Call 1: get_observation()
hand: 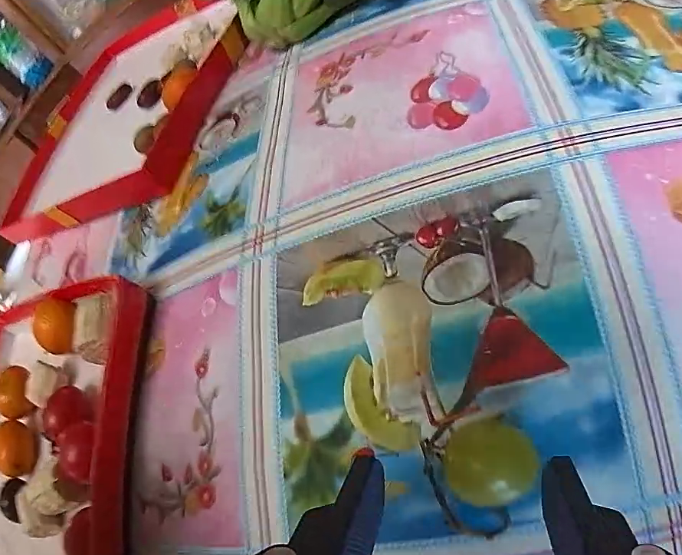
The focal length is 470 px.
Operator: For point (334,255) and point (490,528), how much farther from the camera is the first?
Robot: Depth difference is 7.6 cm.
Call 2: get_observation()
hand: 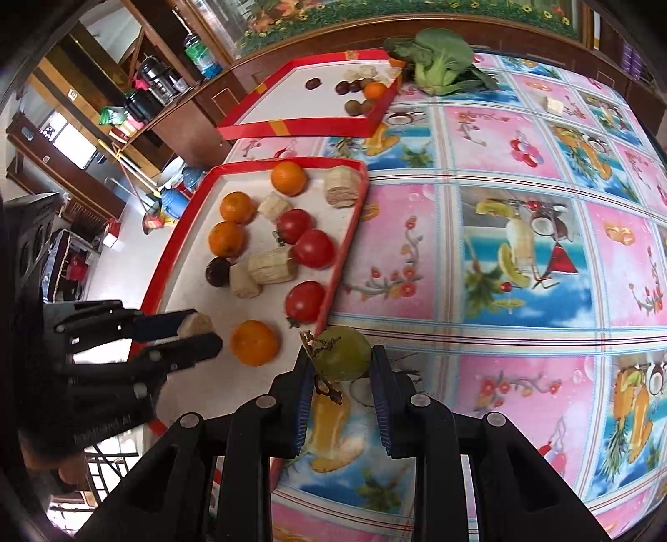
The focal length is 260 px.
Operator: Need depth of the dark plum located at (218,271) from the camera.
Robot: About 21.5 cm from the camera.
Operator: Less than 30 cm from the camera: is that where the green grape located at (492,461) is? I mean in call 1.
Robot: yes
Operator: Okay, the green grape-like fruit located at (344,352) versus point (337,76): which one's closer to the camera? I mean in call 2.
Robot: Closer: the green grape-like fruit located at (344,352)
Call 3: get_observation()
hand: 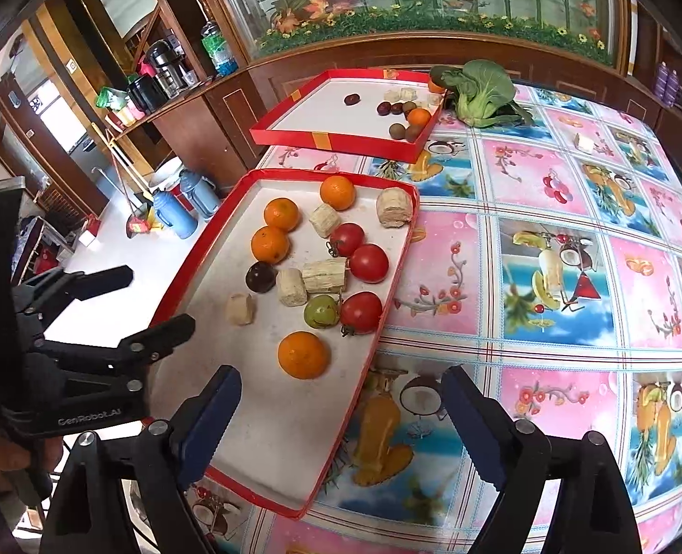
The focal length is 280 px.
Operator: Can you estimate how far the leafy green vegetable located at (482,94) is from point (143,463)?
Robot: Close to 45.9 cm.
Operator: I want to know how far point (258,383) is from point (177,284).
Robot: roughly 13.5 cm
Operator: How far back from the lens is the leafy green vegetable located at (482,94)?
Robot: Looks like 29.5 cm.
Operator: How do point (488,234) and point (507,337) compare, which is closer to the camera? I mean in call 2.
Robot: Point (507,337), by the look of it.
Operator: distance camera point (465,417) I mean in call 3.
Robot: Approximately 8.4 cm.
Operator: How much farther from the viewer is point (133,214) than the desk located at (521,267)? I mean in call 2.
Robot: Just about 196.9 cm.
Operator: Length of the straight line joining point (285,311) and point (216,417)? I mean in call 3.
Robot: Around 16.1 cm, point to point.
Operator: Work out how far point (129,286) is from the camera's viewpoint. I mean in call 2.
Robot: It's about 163.0 cm away.
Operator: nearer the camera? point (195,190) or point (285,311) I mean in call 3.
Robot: Point (285,311) is nearer the lens.
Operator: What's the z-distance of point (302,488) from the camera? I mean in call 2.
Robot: It's roughly 15.4 cm from the lens.
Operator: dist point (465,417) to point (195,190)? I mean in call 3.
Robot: Just about 164.2 cm.
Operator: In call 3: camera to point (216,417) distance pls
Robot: Estimated at 8.4 cm.
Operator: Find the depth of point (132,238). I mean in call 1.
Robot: About 29.6 cm from the camera.
